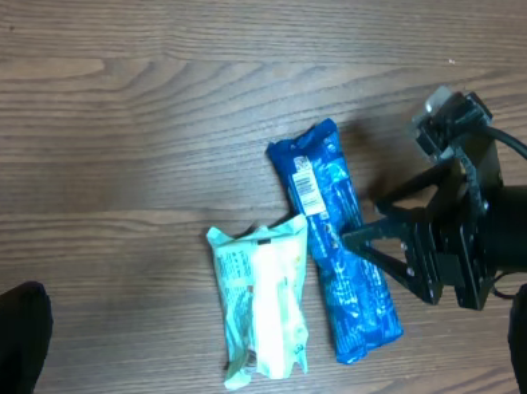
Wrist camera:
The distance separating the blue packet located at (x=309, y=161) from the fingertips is twenty-six centimetres.
